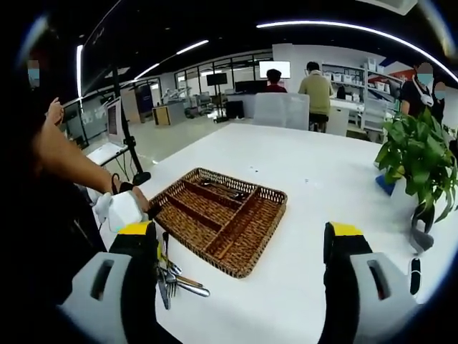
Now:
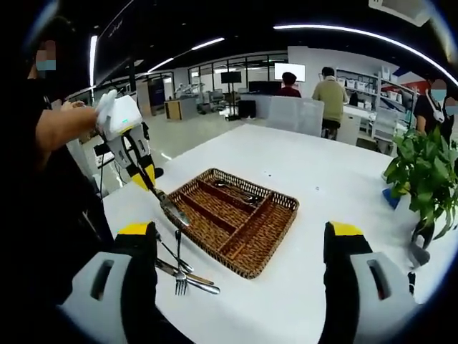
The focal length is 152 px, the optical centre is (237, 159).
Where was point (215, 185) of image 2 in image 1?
[201, 185]
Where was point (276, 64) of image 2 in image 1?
[261, 63]
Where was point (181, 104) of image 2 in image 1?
[169, 110]
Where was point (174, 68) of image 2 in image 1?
[160, 74]
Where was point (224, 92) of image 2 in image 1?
[211, 94]
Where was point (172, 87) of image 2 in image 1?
[159, 93]
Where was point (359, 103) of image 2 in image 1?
[347, 96]
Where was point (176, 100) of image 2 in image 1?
[164, 106]
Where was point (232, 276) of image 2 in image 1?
[221, 277]
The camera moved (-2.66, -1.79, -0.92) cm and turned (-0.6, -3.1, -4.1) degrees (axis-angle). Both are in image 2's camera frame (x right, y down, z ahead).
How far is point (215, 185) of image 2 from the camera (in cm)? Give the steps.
Match in image 1: (201, 185)
Lens distortion: small
Corrected for the turn = (201, 185) rotated by (0.6, 3.1, 4.1) degrees = (208, 181)
Shift in x = 208 - 215 = -7 px, too small to triangulate
Depth by eye: about 54.6 cm
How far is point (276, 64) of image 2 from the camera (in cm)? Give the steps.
Match in image 1: (261, 63)
Lens distortion: too large to triangulate
Depth by eye: about 243.6 cm
